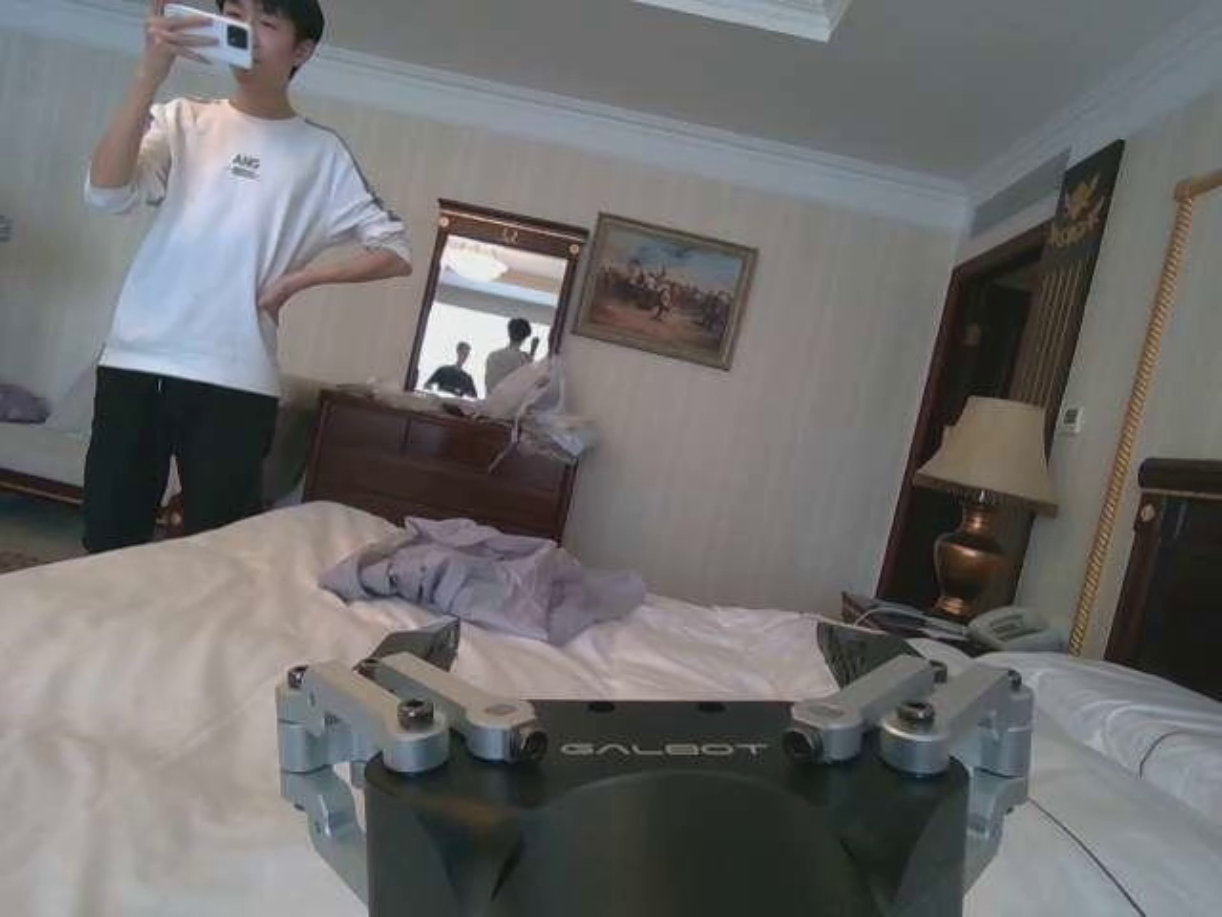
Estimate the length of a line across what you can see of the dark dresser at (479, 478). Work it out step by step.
Physical size: about 113.2 cm
Edge pixels: (314, 444), (570, 498)
Size in the image = sqrt((570 - 314)^2 + (498 - 444)^2) = 262 px
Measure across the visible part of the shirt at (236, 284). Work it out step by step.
Physical size: about 59.3 cm
Edge pixels: (218, 385), (266, 118)
Size in the image = sqrt((266 - 218)^2 + (385 - 118)^2) = 271 px
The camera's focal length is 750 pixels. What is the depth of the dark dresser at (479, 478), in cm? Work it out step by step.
Distance = focal length * physical size / size in the image = 750 * 113.2 / 262 = 324.0 cm
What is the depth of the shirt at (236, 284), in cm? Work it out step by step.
Distance = focal length * physical size / size in the image = 750 * 59.3 / 271 = 164.1 cm
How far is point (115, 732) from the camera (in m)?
0.620
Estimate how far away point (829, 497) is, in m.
3.675
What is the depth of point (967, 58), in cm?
258.9
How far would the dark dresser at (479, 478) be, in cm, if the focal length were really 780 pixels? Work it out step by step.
Distance = focal length * physical size / size in the image = 780 * 113.2 / 262 = 337.0 cm
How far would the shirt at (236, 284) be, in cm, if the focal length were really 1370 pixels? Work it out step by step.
Distance = focal length * physical size / size in the image = 1370 * 59.3 / 271 = 299.8 cm
